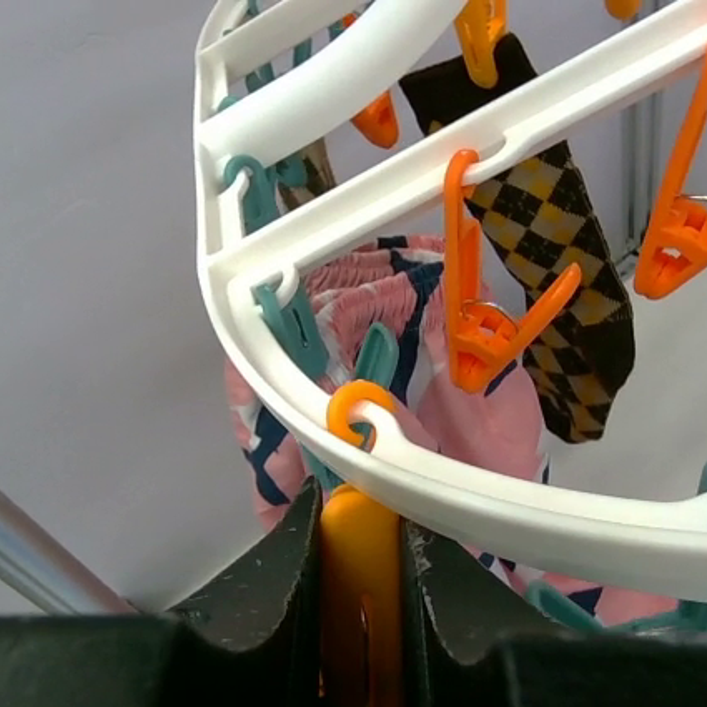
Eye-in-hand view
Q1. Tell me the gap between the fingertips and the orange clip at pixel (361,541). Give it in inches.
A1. 1.6

